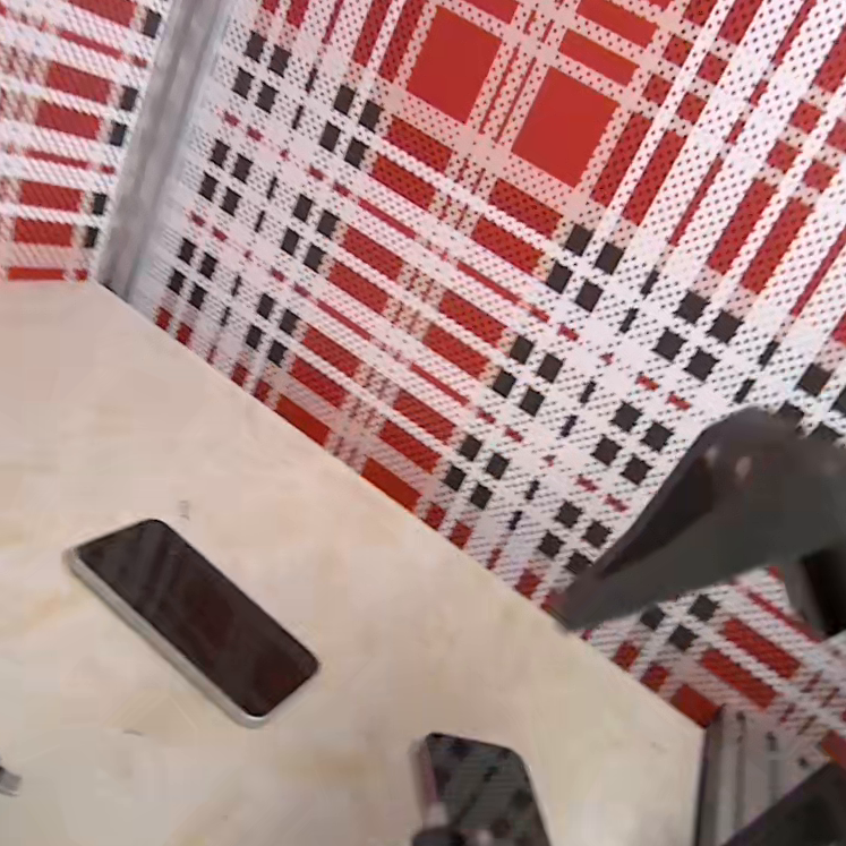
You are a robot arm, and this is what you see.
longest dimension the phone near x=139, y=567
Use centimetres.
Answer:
14.6
